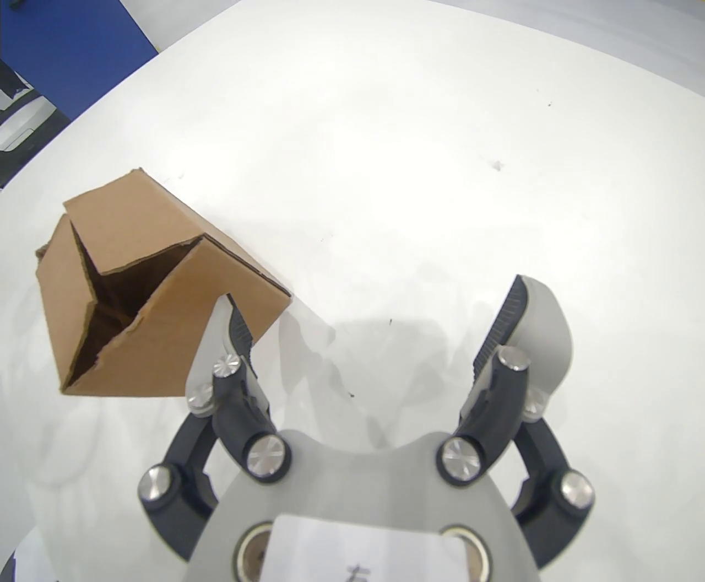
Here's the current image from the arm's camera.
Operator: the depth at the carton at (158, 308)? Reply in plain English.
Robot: It's 10.0cm away.
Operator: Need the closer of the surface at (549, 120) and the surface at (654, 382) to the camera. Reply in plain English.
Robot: The nearer one is the surface at (654, 382).
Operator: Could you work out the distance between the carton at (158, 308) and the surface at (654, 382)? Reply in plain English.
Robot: 24.1cm or so.
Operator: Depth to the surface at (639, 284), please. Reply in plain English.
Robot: Looks like 15.2cm.
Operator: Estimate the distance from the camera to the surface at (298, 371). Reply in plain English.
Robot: Its depth is about 16.0cm.
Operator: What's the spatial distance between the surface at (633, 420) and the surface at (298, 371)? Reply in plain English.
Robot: I'd say 17.9cm.
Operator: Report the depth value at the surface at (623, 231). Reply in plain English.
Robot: I'd say 16.6cm.
